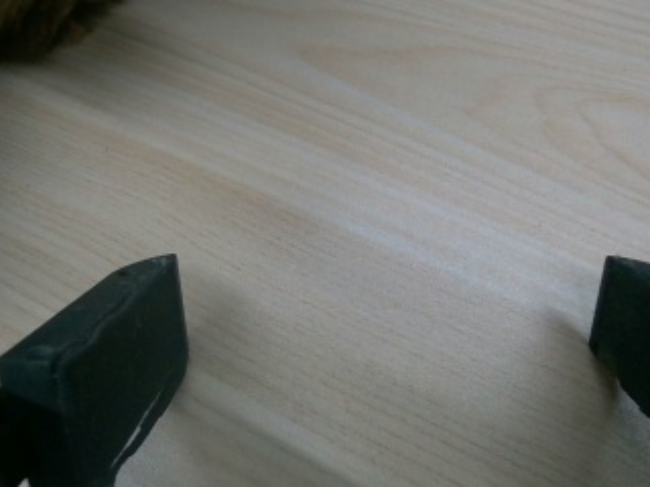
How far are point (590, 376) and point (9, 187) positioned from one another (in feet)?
0.50

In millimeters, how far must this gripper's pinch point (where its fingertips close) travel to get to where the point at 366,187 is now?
25

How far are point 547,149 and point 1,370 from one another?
0.425ft

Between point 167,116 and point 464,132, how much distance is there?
0.287ft

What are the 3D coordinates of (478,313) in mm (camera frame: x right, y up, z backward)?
(36, -16, -101)

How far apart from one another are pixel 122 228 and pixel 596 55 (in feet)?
0.50

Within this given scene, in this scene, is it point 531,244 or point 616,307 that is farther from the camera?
point 531,244

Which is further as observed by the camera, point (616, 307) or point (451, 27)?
point (451, 27)

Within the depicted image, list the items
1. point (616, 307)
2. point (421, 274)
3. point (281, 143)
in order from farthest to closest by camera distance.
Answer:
point (281, 143) → point (421, 274) → point (616, 307)

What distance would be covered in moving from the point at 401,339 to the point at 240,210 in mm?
53

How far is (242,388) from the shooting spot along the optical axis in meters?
0.10

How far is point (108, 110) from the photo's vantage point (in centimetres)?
13.5

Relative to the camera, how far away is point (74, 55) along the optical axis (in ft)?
0.48

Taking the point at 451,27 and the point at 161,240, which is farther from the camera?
the point at 451,27

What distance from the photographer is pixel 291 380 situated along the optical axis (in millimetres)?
96

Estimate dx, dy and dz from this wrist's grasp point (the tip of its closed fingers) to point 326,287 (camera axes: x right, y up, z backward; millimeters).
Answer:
(-14, -2, 6)

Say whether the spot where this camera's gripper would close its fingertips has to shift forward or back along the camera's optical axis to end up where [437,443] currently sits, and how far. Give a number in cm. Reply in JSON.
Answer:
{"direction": "back", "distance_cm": 2.3}

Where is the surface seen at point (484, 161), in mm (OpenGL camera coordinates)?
(45, 23, -121)

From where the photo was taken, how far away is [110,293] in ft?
0.23

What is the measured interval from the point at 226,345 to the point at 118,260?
3.6cm

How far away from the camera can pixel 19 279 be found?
11.1cm

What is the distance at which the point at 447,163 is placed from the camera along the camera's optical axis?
12.1cm

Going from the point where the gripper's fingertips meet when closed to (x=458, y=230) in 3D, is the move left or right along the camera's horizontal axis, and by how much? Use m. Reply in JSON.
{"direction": "right", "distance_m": 0.019}

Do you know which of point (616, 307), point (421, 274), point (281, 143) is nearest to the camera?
point (616, 307)

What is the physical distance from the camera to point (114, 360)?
2.56 inches

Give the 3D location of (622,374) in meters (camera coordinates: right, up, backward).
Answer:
(0.057, -0.025, -0.081)

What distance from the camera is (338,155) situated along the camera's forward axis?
124mm
